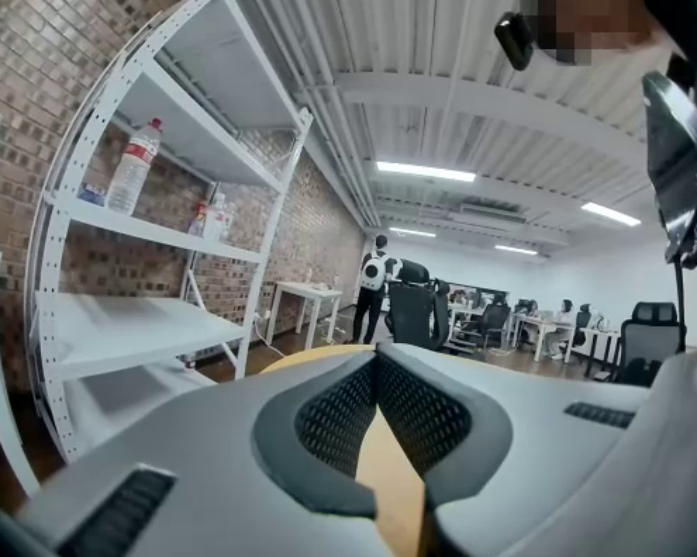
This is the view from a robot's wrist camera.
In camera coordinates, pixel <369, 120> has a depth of 208.2 centimetres.
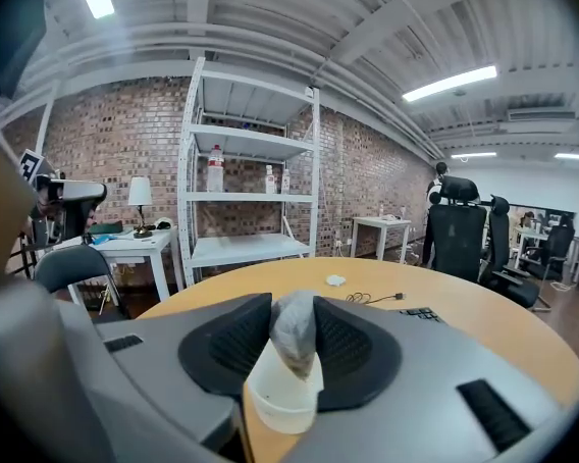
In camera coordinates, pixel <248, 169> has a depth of 146.1 centimetres.
